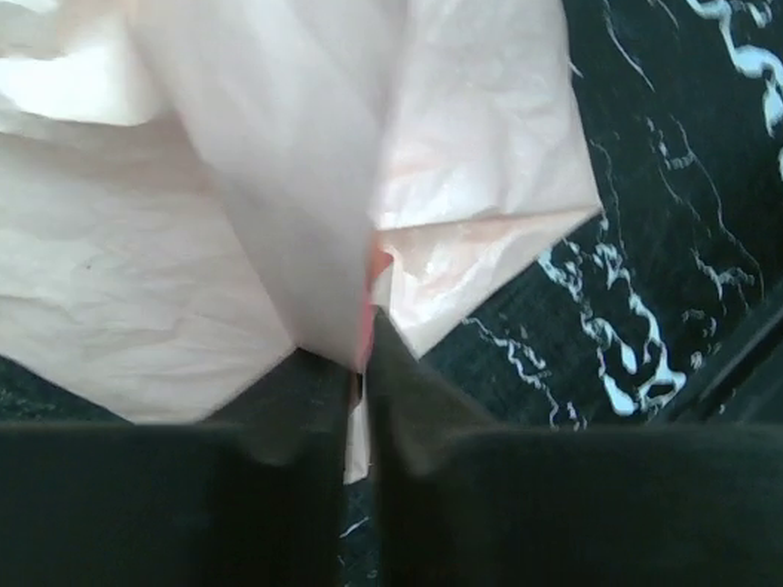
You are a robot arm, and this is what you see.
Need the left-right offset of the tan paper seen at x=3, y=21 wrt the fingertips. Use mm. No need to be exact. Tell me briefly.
About 100 mm left, I think.
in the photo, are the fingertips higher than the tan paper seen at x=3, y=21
No.
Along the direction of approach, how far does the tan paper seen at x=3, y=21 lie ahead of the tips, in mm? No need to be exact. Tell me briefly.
Approx. 80 mm.
